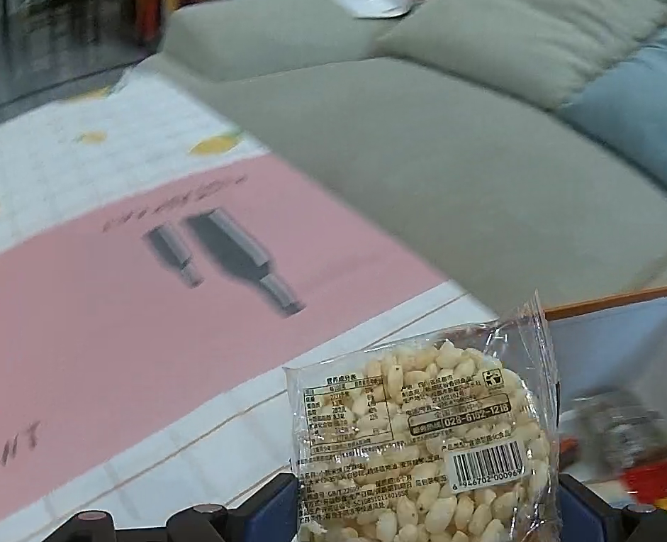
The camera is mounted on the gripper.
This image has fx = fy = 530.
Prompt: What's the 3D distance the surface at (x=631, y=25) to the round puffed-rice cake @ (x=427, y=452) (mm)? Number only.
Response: 936

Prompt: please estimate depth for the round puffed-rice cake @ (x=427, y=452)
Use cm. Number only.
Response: 13.0

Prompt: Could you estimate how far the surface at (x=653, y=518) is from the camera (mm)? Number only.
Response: 76

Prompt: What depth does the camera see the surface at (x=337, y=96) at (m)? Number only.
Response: 0.777

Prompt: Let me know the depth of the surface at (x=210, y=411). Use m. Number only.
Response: 0.330

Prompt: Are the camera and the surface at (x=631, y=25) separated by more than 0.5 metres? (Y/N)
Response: Y

